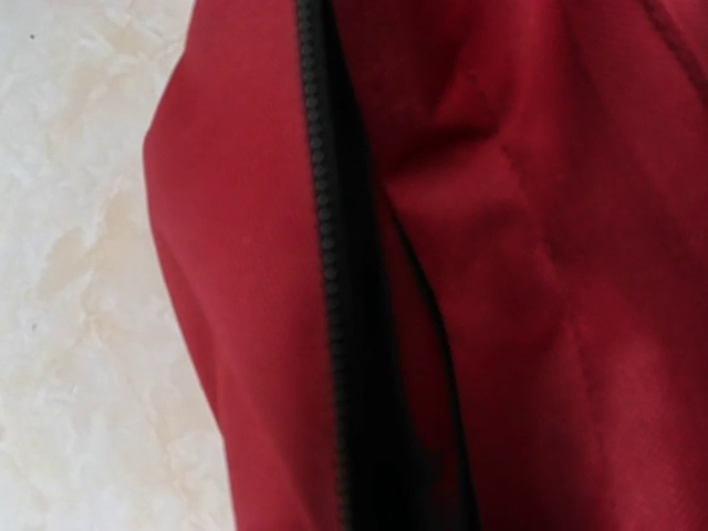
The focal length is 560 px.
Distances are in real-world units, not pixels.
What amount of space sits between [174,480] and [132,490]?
16 mm

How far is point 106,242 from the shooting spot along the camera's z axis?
202 millimetres

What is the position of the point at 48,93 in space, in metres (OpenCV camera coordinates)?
(-0.119, -0.068, 0.202)

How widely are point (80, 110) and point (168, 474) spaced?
14.4cm

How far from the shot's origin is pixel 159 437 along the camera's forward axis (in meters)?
0.197

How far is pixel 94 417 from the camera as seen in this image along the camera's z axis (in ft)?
0.621

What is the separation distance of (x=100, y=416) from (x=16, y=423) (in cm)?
3.0

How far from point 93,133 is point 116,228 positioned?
40 millimetres

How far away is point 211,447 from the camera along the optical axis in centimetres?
20.4

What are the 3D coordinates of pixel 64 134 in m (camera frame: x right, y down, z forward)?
(-0.110, -0.051, 0.202)

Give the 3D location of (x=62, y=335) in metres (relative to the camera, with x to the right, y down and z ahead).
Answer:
(-0.103, 0.025, 0.190)

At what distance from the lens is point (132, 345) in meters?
0.199

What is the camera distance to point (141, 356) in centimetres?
20.0

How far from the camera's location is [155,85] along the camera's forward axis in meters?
0.219

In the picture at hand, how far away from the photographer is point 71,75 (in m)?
0.206

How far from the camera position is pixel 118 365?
196 millimetres

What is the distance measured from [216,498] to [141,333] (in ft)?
0.223

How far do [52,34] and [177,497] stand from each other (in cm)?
19.0
